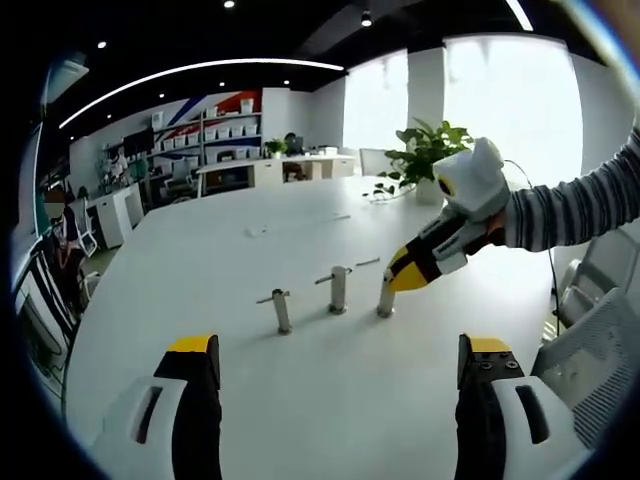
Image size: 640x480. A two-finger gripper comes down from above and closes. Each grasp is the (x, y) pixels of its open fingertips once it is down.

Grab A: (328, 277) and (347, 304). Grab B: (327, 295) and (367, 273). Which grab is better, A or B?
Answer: A

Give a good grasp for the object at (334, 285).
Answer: [[307, 301], [352, 279]]

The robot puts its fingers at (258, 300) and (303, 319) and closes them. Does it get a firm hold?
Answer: Yes

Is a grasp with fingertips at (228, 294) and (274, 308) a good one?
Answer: No

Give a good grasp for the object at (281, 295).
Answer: [[274, 325], [287, 298]]

